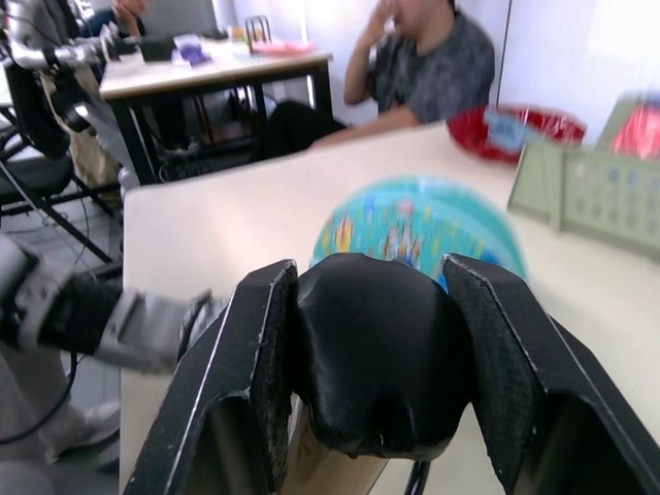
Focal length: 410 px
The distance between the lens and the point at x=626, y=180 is 42.7 centimeters.
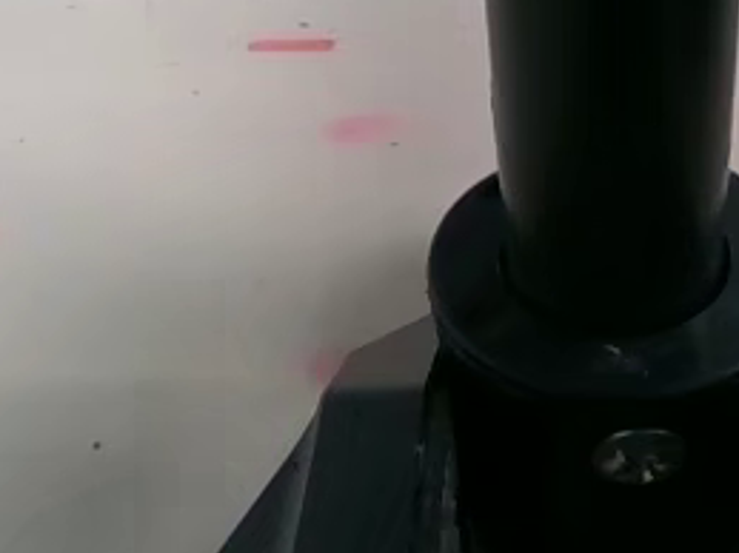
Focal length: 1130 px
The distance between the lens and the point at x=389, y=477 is 7.0 centimeters.
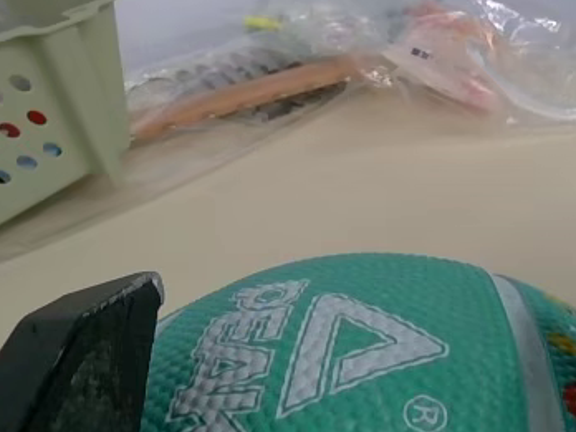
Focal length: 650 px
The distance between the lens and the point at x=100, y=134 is 40.3 centimeters.
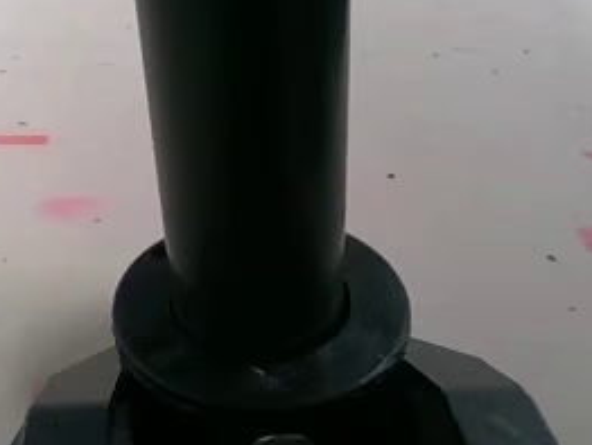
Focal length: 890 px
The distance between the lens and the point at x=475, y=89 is 16.8 centimeters.
